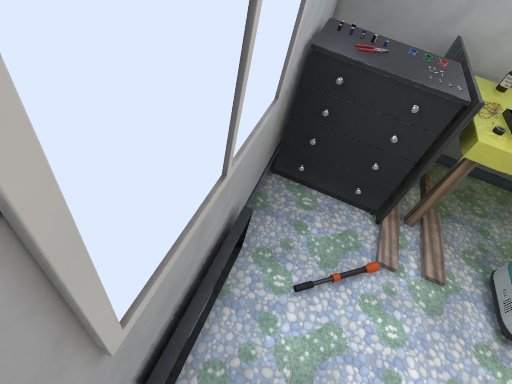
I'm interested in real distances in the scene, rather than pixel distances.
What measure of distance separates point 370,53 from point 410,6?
0.814 metres

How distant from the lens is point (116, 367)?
2.193 feet

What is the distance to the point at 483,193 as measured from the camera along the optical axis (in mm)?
2357

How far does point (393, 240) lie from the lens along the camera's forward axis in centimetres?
180.5

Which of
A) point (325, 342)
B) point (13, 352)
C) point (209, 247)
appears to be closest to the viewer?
point (13, 352)

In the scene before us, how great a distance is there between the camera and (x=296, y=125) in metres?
1.693

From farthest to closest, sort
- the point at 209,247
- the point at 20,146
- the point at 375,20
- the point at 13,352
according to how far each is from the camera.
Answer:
1. the point at 375,20
2. the point at 209,247
3. the point at 13,352
4. the point at 20,146

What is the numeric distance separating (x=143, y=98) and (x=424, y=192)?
1.963 metres

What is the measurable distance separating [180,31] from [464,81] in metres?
1.558

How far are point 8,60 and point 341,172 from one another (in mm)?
1742

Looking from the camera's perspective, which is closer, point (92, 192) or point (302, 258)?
point (92, 192)

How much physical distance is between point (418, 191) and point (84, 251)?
2.346m

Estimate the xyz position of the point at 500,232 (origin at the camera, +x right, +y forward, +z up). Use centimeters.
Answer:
(171.5, 209.9, -28.4)

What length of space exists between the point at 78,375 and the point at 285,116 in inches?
63.80

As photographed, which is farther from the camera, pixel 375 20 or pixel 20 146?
pixel 375 20

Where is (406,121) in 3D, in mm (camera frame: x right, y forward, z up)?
(733, 1458, 343)

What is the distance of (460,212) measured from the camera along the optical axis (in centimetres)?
215.5

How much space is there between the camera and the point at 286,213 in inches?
72.08

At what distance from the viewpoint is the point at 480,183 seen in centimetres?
243.8

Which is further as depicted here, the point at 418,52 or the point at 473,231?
the point at 473,231

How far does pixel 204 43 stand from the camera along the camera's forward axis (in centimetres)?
43.3

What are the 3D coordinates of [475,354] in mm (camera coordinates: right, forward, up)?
(1085, 1479, -803)

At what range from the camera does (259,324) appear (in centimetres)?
137.0
